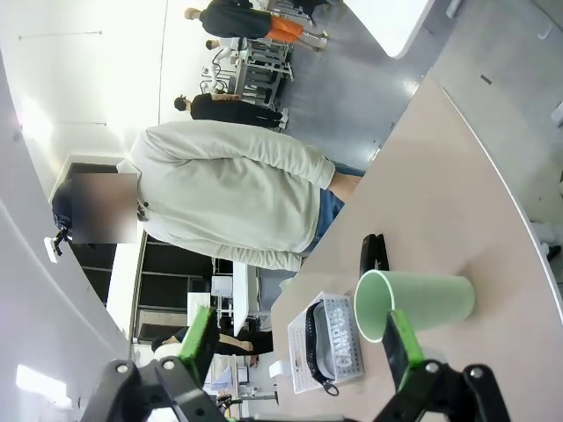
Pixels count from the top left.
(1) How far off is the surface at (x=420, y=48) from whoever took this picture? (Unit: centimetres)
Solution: 167 centimetres.
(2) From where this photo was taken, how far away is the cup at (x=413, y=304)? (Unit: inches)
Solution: 13 inches.
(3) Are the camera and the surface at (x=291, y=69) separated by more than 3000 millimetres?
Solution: Yes.
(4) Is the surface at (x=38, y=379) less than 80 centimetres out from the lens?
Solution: No.
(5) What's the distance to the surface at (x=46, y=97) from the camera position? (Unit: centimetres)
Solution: 382 centimetres.
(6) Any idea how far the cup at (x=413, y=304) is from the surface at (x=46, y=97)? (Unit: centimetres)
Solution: 566 centimetres.
